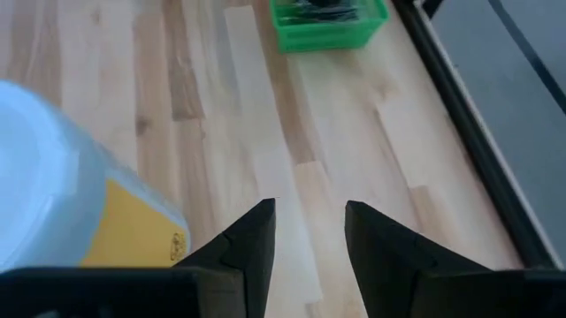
Question: Where along the depth axis is the point at (178, 256), counting from the camera?
Answer: About 10.2 inches

Question: Of the point at (392, 92) and the point at (531, 132), which one is farther from the camera?
Answer: The point at (531, 132)

Question: how far away is the point at (63, 103) from the camera in this shot
Answer: About 14.0 inches

Question: which is deeper the point at (261, 23) or the point at (122, 96)
Answer: The point at (261, 23)

Question: what's the real distance the point at (81, 138) to the point at (63, 103)
Answer: About 11.9 inches

Question: how far apart the point at (178, 256) and the point at (261, 23)
Answer: About 13.6 inches

Question: How far from the point at (392, 92) is the point at (122, 96)?
Answer: About 14.1 inches

